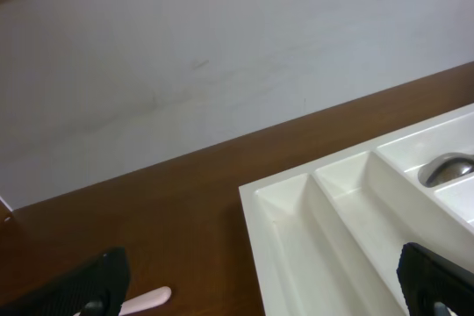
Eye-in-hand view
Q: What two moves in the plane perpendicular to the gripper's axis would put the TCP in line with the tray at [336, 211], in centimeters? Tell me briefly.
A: It's 7.4 centimeters right and 10.9 centimeters down.
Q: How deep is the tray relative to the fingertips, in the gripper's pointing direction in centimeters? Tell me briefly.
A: Close to 17.3 centimeters.
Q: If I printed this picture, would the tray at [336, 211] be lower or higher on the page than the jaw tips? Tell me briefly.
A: In the picture, the tray at [336, 211] appears higher than the jaw tips.
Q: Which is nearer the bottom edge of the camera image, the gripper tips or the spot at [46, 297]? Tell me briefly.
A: The spot at [46, 297] is nearer the bottom of the camera image than the gripper tips.
